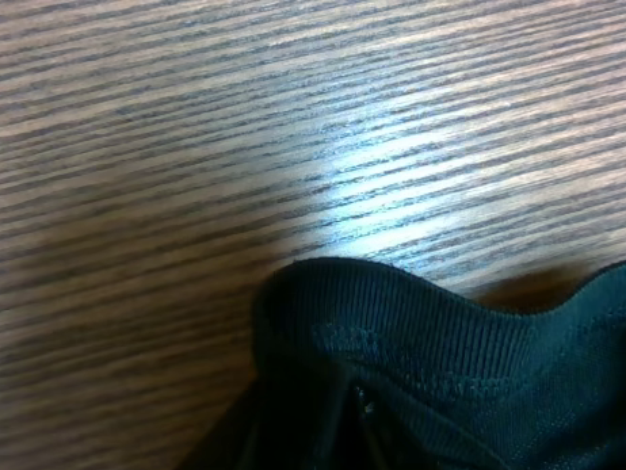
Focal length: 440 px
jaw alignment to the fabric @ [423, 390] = 0.024 m to the right, then 0.002 m up.
